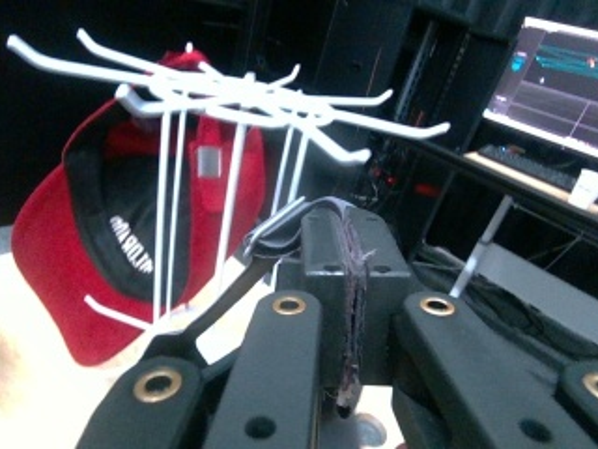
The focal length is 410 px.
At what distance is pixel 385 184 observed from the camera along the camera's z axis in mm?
2105

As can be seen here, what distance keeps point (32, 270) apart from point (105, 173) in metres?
0.102

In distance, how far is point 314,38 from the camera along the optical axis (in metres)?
1.579

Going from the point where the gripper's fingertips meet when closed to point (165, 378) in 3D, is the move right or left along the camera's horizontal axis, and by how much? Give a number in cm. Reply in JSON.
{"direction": "left", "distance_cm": 2.8}

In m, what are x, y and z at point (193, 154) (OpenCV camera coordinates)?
(-0.078, -0.052, 0.299)

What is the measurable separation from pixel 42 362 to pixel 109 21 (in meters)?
1.278

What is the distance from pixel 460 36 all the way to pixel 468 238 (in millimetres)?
983

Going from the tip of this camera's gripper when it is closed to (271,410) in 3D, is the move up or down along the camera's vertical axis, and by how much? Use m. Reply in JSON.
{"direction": "down", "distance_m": 0.017}

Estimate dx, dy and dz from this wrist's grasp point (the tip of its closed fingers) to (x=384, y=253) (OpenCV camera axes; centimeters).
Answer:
(1.0, 0.0, -2.4)

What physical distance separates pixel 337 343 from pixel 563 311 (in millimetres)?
1723

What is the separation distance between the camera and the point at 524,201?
3.227ft

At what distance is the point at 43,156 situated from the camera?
1455mm

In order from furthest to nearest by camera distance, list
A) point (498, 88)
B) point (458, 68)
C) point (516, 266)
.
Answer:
point (458, 68) → point (516, 266) → point (498, 88)

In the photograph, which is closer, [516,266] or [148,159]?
[148,159]

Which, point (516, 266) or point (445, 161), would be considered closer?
point (445, 161)

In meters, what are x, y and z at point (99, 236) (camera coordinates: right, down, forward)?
(-0.171, 0.010, 0.349)

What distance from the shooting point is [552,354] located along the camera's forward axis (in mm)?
1725

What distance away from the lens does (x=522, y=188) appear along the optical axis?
0.980 m

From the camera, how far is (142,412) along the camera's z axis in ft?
0.169

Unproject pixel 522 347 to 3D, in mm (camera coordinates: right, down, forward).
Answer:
(951, 521, 1722)

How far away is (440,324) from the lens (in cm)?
6.8

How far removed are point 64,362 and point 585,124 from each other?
1.549m

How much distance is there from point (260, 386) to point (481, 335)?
0.119 ft

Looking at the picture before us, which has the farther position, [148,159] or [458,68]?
[458,68]

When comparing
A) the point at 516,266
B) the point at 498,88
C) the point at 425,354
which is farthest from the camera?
the point at 516,266

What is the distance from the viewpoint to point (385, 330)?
0.271 feet

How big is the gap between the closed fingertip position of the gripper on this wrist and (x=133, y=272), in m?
0.299
